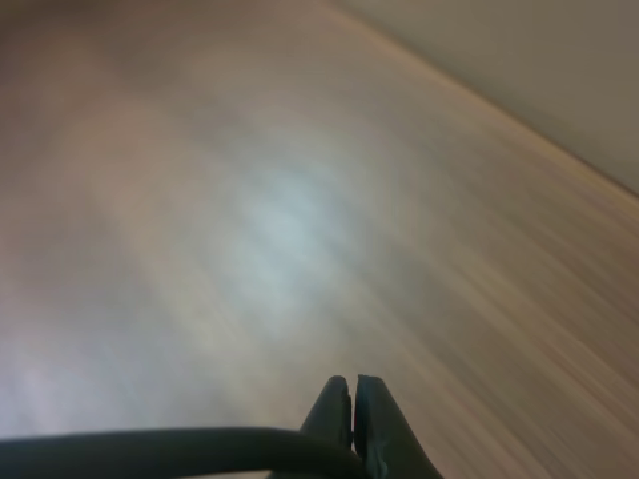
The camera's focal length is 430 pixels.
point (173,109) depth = 55 centimetres
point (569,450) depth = 30 centimetres
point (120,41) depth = 63 centimetres
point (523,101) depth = 43 centimetres
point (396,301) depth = 38 centimetres
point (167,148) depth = 52 centimetres
